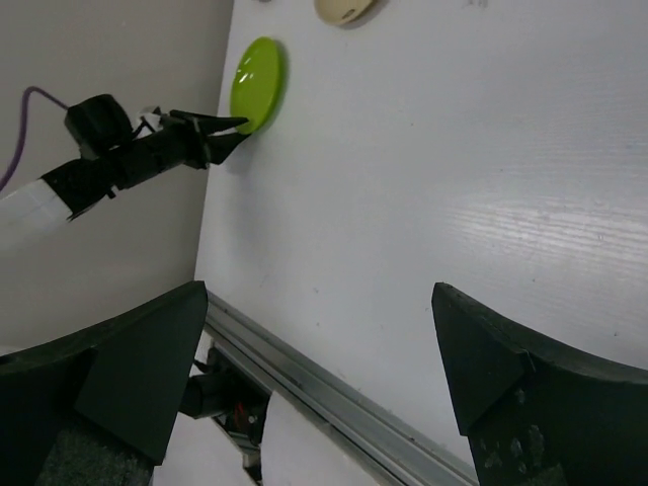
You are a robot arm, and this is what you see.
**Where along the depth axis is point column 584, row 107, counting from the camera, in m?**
Approximately 0.272 metres.

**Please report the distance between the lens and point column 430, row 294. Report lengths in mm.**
Its depth is about 356 millimetres.

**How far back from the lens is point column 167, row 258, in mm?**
Roughly 812 millimetres from the viewpoint.

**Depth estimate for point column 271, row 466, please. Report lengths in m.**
0.521 metres or so.

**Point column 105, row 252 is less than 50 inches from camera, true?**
yes

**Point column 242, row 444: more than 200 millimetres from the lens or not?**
yes

